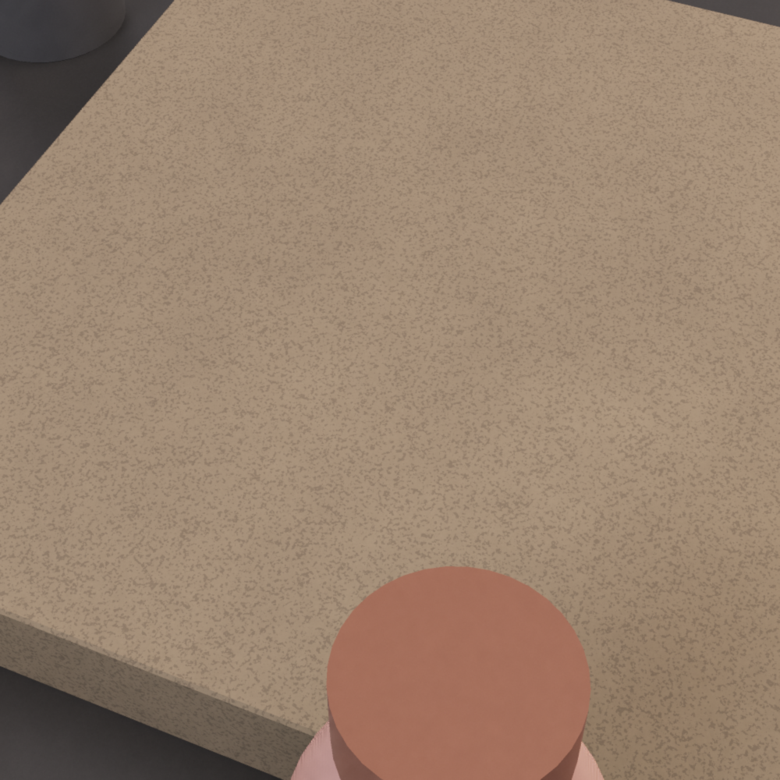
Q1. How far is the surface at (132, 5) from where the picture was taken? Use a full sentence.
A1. In this image, the depth of the surface at (132, 5) is roughly 466mm.

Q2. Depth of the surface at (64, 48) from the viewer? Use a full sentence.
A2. The surface at (64, 48) has a depth from the camera of 445mm.

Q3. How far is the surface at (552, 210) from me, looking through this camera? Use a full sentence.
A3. From where the picture was taken, the surface at (552, 210) is about 367mm away.

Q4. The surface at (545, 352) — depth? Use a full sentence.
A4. Seen from the camera, the surface at (545, 352) lies at a depth of 337mm.

